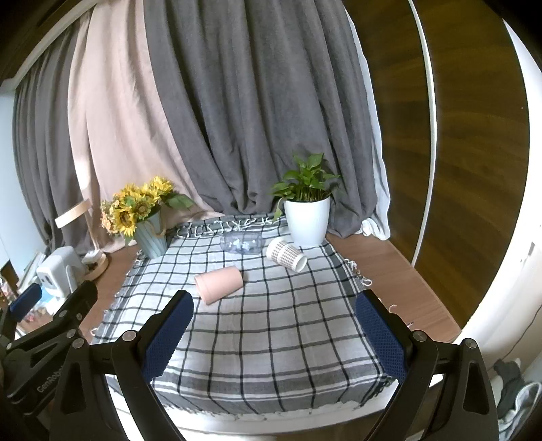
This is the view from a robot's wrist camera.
Whats the length of the patterned paper cup located at (281, 251)
Report lengths in cm. Just the number.
=> 11.2
In this image, is the white plant pot located at (307, 219) narrower than 5 cm?
=> no
The patterned paper cup located at (281, 251): how wide, in cm? Just the number.
=> 5.9
Now determine: the pink cup located at (213, 285) or the white plant pot located at (307, 219), which is farther from the camera?
=> white plant pot
